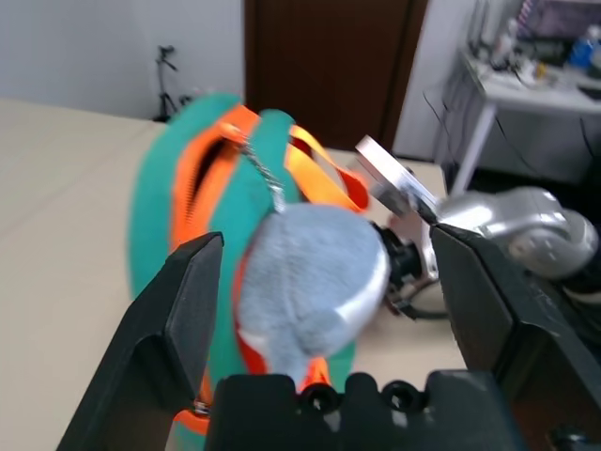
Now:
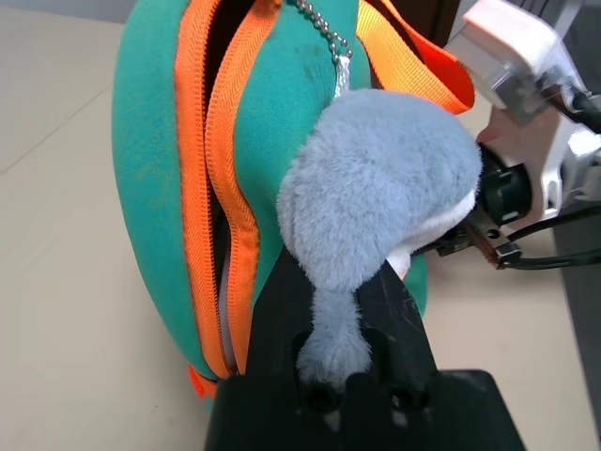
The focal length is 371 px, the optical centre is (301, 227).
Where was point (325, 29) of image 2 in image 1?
[256, 162]
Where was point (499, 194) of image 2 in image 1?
[397, 262]
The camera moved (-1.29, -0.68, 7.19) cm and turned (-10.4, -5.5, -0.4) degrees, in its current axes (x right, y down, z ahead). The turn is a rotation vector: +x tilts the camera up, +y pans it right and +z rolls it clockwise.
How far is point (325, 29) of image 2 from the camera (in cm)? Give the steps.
Match in image 1: (256, 162)
Lens distortion: small
Corrected for the turn = (256, 162) rotated by (10.4, 5.5, 0.4) degrees = (291, 90)
Disparity in y = 90 - 29 = 61 px
Pixels from centre = 90 - 227 = -137 px
Depth = (focal length * move down - pixels from centre * move ahead) / disparity = (371 * (-0.68) - (-137) * 7.19) / 61 = (-252.28 - (-985.03)) / 61 = 732.75 / 61 = 12.0 cm
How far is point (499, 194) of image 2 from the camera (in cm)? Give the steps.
Match in image 1: (397, 262)
Lens distortion: small
Corrected for the turn = (397, 262) rotated by (10.4, 5.5, 0.4) degrees = (436, 195)
Disparity in x = 436 - 499 = -63 px
Pixels from centre = 436 - 301 = 135 px
Depth = (focal length * move right - pixels from centre * move ahead) / disparity = (371 * (-1.29) - 135 * 7.19) / (-63) = (-478.59 - 970.65) / (-63) = -1449.24 / (-63) = 23.0 cm
